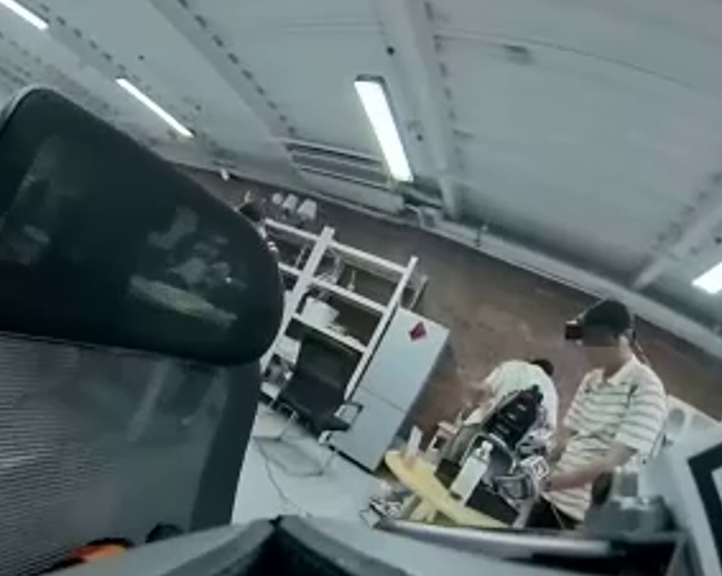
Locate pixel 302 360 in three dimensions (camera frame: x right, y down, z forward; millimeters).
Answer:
(-431, 548, 2846)

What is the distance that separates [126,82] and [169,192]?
4618 millimetres

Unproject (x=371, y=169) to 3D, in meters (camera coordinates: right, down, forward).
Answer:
(0.132, -1.270, 4.150)

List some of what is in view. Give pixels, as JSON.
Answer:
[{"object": "bag", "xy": [100, 551]}]

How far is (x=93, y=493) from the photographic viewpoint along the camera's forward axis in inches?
10.96

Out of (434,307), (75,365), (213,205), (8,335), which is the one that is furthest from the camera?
(434,307)

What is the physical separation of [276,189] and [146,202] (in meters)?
4.589

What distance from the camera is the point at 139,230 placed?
0.920ft

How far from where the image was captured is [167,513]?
36.8cm

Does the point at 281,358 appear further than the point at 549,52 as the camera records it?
Yes

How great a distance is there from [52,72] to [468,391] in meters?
6.506

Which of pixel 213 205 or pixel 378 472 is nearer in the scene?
pixel 213 205

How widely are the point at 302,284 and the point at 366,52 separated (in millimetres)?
2270

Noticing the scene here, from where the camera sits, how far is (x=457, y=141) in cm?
328.6

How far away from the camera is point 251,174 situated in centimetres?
470.3

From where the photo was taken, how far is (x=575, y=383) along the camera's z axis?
3.656 m

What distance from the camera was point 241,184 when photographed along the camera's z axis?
472.9cm

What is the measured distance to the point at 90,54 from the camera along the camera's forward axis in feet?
10.955
